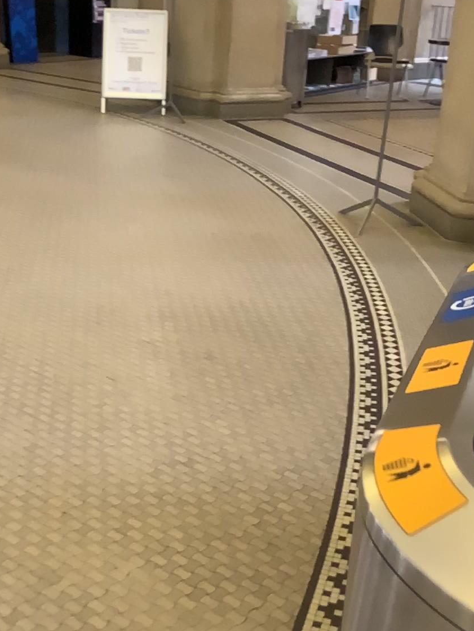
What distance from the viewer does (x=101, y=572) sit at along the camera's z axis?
2315mm

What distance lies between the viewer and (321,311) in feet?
13.4

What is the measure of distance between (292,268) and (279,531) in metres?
2.23

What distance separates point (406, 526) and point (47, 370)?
8.68ft

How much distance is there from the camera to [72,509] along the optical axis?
256 centimetres

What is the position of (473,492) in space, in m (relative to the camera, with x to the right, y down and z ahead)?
(0.23, 0.17, 0.90)

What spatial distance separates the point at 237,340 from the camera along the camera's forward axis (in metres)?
3.74

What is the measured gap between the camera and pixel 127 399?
320 cm

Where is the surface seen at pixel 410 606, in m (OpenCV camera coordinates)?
(0.16, 0.27, 0.85)

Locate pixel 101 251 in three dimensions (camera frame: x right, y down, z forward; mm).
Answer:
(-714, -335, 4688)

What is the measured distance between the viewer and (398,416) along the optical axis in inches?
43.2

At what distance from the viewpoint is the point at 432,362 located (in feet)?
3.89

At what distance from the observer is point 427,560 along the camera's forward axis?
0.84 meters

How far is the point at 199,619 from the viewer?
7.16 feet
